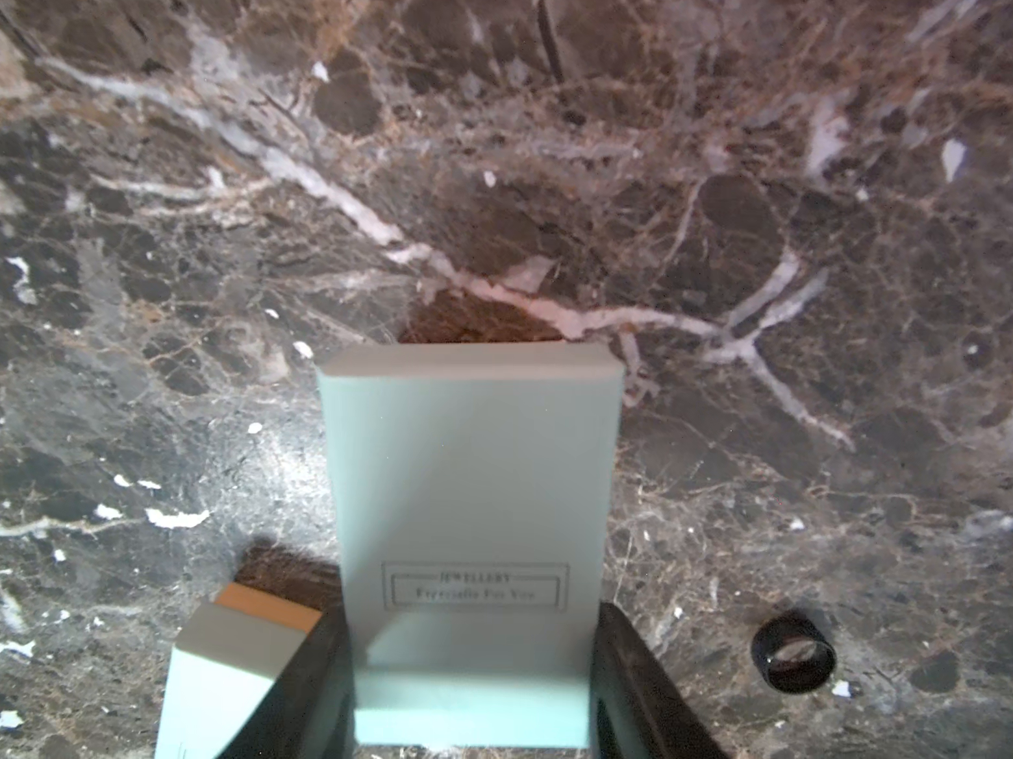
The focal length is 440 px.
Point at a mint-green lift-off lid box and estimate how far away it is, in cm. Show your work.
Pixel: (473, 436)
Endpoints: (340, 545), (602, 545)
Size in pixels = 602 - 340 = 262 px
Physical size ≈ 4.8 cm
Distance = focal length × physical size / size in pixels = 440 × 4.8 / 262 = 8.1 cm
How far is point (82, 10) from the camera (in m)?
0.104
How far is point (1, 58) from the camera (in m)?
0.107
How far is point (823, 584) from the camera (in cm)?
14.0
